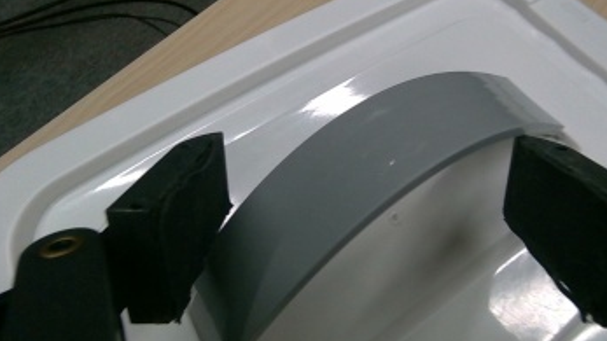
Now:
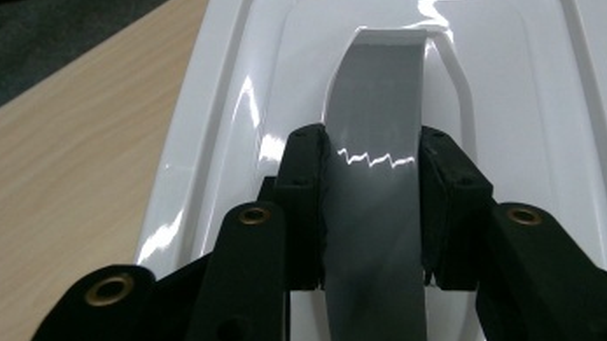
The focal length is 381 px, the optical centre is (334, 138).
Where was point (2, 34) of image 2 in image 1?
out of view
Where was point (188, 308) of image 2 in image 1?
on the gripper
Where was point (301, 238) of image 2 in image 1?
on the gripper
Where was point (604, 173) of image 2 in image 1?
out of view
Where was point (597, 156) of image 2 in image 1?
out of view
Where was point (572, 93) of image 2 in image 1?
out of view
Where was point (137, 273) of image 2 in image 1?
on the gripper
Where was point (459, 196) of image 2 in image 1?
on the gripper
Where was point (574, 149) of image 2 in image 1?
out of view
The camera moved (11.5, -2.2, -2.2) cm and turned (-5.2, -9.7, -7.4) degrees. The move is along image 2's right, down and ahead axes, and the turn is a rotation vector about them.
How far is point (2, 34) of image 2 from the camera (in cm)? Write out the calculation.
In image 1: out of view, so can't triangulate
Estimated depth ≈ 126.4 cm
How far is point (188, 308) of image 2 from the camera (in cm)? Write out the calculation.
In image 1: it moves with the camera, so can't triangulate
Estimated depth ≈ 6.5 cm
